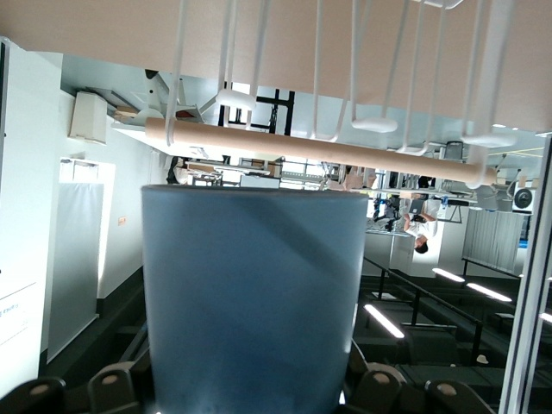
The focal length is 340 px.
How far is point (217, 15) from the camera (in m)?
0.383
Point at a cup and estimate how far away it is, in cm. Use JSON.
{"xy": [250, 297], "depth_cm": 9.2}
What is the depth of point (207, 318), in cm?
9.3
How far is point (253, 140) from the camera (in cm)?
21.2
